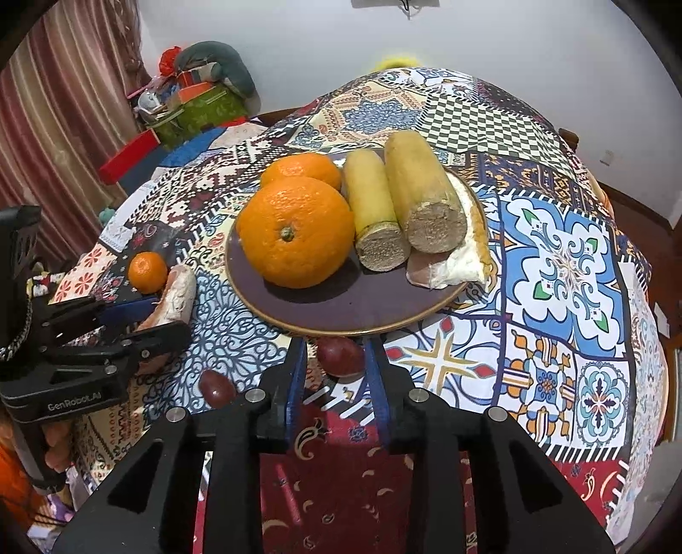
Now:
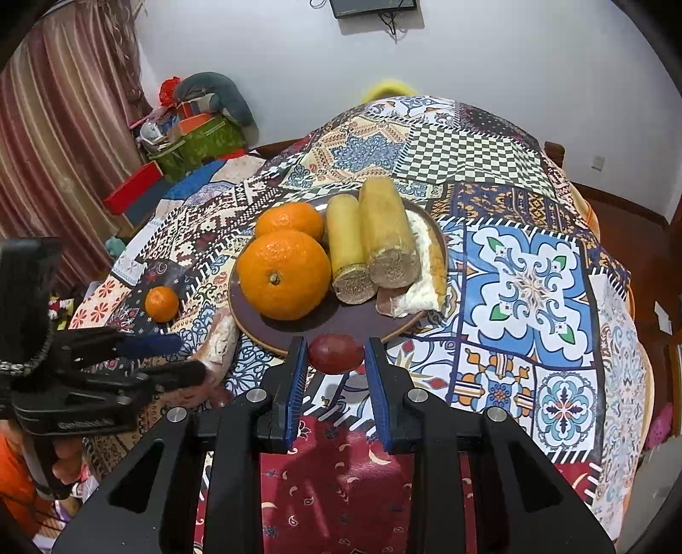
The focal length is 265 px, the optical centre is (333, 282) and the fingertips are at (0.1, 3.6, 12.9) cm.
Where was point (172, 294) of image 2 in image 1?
[159, 260]
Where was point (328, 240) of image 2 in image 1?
[349, 196]
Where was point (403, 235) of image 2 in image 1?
[448, 189]
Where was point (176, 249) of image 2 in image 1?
[167, 209]
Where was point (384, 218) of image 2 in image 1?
[423, 169]
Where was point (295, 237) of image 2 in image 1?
[313, 184]
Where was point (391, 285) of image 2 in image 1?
[431, 249]
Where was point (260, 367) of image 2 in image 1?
[263, 346]
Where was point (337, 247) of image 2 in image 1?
[362, 202]
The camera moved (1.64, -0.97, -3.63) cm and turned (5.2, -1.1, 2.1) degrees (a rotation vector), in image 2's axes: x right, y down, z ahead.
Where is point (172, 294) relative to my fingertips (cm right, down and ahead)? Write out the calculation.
In image 1: (159, 260)
Lens distortion: too large to triangulate
Depth by eye ~ 23.2 cm
Right of the camera ~ -16.3 cm
Down from the camera ~ 1.2 cm
From the fingertips = (right, down, depth) - fingertips = (-16.3, 1.2, 23.2) - (0.1, 3.6, 12.9) = (-16.4, -2.4, 10.3) cm
Between the fingers? no
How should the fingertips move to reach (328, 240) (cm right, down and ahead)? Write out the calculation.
In image 1: (349, 196)
Lens distortion: small
With the camera's turn undone = (349, 196) rotated by (-5.2, 1.1, -2.1) degrees = (351, 221)
Parallax in x = 351 - 328 = 23 px
Pixels from centre = 351 - 333 = 18 px
Depth = (focal length * move right - pixels from centre * move ahead) / parallax = (265 * 1.64 - 18 * (-3.63)) / 23 = (434.6 - (-65.34)) / 23 = 499.94 / 23 = 21.7 cm
Right of the camera = (x - centre x) * depth / focal length = (328 - 333) * 21.7 / 265 = -0.4 cm
Down from the camera = (y - centre y) * depth / focal length = (240 - 282) * 21.7 / 265 = -3.4 cm
From the fingertips = (right, down, depth) - fingertips = (-0.4, -3.4, 21.7) - (0.1, 3.6, 12.9) = (-0.5, -7.0, 8.8) cm
Between the fingers? no
